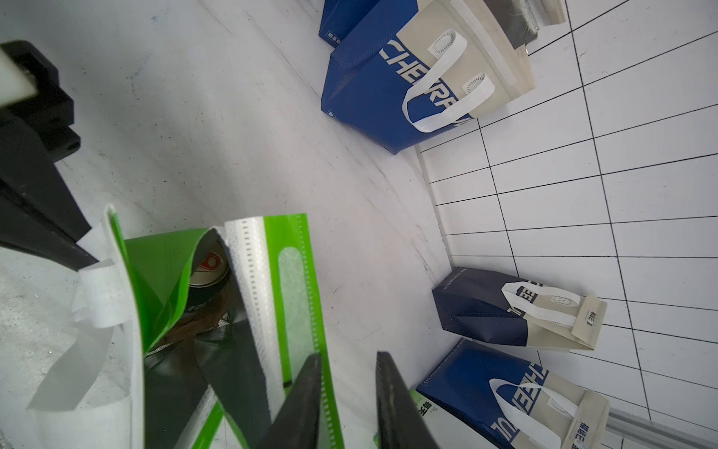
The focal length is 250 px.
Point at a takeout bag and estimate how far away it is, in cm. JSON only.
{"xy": [427, 66], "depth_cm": 33.5}
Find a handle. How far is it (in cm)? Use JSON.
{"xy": [430, 124], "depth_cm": 41.2}
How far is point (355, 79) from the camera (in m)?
0.374
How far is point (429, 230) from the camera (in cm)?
60.6
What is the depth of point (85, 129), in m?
0.276
